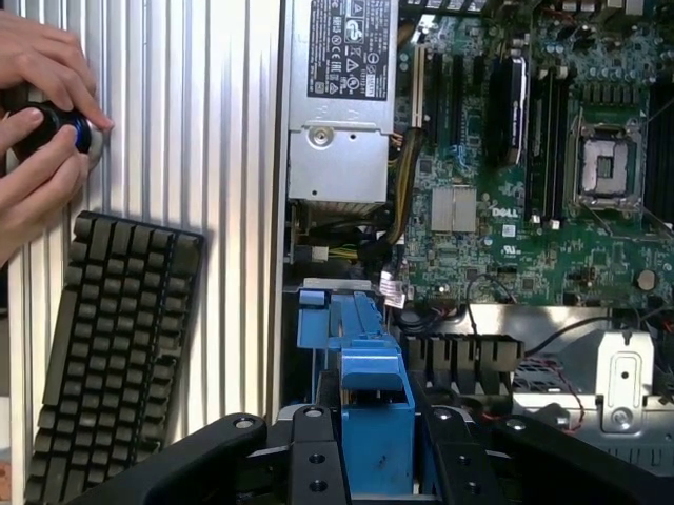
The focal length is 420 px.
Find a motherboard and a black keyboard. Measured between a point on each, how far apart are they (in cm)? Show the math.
Motherboard: pixel (543, 183), depth ~ 38.9 cm
Black keyboard: pixel (127, 297), depth ~ 39.3 cm
Offset across the image ~ 40.9 cm
Depth offset = 39.3 - 38.9 = 0.4 cm
Straight-line distance = sqrt(offset across the image**2 + depth offset**2) = sqrt(40.9**2 + 0.4**2) = 40.9 cm
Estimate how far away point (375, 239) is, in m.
0.362
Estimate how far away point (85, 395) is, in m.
0.396
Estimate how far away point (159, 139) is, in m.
0.425
